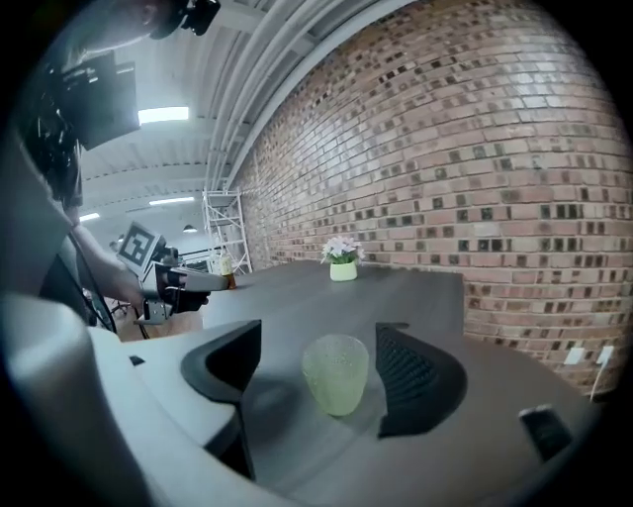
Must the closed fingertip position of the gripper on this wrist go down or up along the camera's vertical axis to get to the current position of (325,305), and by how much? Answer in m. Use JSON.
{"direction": "down", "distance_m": 0.124}

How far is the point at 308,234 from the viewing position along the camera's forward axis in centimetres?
116.4

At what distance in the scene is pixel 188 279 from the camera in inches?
7.44

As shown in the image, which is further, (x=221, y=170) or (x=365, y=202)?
(x=221, y=170)

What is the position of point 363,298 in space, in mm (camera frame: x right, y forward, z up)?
(150, 459, -159)

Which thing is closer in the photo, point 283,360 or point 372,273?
point 283,360

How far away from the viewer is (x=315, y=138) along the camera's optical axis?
0.909 meters

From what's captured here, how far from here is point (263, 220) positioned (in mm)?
1772

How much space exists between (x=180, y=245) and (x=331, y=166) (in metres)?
5.198

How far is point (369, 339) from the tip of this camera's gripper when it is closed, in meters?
0.244

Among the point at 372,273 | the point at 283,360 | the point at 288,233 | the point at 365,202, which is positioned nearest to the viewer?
the point at 283,360

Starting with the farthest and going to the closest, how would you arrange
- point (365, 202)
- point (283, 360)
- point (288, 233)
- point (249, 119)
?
1. point (249, 119)
2. point (288, 233)
3. point (365, 202)
4. point (283, 360)

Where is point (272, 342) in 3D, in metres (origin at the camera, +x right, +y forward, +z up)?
(-0.104, 0.305, -0.214)

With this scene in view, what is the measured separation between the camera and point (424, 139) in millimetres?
460

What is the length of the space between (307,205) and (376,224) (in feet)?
1.888

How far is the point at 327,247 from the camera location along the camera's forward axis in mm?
663

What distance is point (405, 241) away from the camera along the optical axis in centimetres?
63.5

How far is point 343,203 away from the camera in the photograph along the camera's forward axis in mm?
855

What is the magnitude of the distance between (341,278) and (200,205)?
17.944 ft

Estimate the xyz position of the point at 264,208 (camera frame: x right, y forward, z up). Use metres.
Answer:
(-0.632, 1.693, 0.494)

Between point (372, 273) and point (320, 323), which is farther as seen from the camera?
point (372, 273)

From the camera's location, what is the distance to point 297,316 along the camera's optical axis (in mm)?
410

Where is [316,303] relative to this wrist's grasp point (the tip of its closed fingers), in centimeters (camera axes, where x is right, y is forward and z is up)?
(0.6, 36.7, -12.4)

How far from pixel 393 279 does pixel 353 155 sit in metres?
0.674

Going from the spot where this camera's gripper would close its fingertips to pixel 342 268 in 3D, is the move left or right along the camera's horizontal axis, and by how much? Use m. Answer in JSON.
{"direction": "right", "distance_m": 0.118}

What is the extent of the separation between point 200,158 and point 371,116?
352.1 centimetres

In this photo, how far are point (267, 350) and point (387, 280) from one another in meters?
0.495
